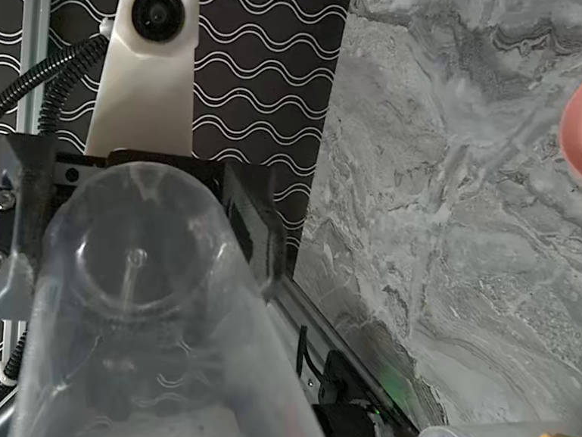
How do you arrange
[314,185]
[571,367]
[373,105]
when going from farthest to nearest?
[314,185], [373,105], [571,367]

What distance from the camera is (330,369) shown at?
640 mm

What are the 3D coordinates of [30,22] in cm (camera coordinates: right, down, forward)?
(-30.8, -21.7, 53.9)

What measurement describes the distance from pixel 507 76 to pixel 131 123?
0.34m

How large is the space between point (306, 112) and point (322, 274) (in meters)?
0.22

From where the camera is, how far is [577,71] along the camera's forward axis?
0.39 meters

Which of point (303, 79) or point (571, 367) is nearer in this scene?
point (571, 367)

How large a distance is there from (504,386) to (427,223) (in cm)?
14.2

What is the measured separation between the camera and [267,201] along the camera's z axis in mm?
190

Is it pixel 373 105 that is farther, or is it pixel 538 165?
pixel 373 105

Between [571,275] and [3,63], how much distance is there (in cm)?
59.5

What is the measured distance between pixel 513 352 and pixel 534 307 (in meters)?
0.04

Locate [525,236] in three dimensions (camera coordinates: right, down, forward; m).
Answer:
(0.167, 0.010, 0.427)

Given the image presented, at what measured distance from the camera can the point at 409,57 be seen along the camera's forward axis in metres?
0.55

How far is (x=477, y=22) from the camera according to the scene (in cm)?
47.2

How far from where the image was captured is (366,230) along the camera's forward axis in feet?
1.99

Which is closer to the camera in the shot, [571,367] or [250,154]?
[571,367]

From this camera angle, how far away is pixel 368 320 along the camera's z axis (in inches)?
23.53

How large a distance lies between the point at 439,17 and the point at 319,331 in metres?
0.37

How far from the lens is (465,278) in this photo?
1.568 ft

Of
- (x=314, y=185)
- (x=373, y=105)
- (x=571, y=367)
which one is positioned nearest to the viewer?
(x=571, y=367)

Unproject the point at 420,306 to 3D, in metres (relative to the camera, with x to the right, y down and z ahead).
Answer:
(0.114, 0.075, 0.526)

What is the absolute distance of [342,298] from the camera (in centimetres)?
64.6
